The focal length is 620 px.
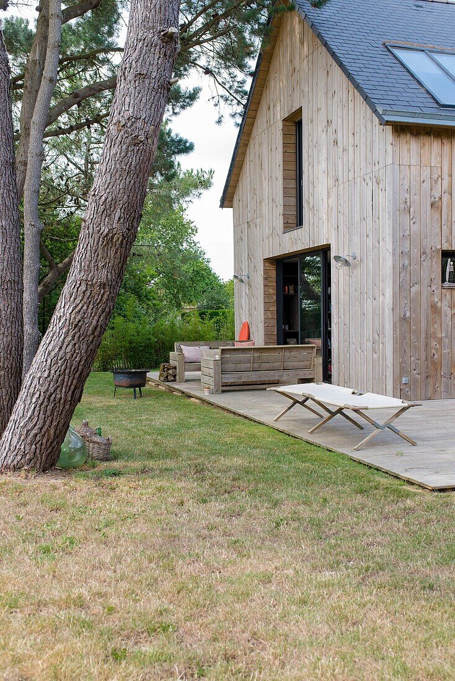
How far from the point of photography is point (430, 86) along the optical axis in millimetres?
8594

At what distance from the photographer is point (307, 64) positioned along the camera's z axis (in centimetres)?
1048

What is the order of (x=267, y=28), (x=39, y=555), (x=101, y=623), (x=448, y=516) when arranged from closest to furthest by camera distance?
(x=101, y=623)
(x=39, y=555)
(x=448, y=516)
(x=267, y=28)

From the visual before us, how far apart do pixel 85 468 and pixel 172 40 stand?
3.48 metres

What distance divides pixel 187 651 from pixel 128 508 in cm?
177

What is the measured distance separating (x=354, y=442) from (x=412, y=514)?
6.66 feet

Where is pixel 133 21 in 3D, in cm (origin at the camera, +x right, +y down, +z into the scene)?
(-73, -248, 484)

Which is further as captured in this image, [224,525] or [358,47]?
[358,47]

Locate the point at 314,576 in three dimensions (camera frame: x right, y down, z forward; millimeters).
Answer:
(415, 1123, 2971)

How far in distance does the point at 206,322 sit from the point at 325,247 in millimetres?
7205

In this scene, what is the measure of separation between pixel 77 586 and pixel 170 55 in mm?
3949

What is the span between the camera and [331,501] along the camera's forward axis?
4160 mm

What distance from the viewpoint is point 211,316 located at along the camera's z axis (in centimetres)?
2316

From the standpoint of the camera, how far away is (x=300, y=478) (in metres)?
4.73

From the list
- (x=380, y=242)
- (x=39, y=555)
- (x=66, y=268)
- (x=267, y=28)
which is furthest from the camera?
(x=66, y=268)

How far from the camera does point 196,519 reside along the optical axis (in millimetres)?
3812

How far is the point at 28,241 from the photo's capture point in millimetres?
6582

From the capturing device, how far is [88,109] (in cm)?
1205

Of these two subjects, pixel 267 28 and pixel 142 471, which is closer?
pixel 142 471

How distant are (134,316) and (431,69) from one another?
1120cm

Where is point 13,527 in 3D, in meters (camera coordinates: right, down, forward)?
(-1.26, 1.10, 3.67)

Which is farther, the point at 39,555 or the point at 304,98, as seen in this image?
the point at 304,98

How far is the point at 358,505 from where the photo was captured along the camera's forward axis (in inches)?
160
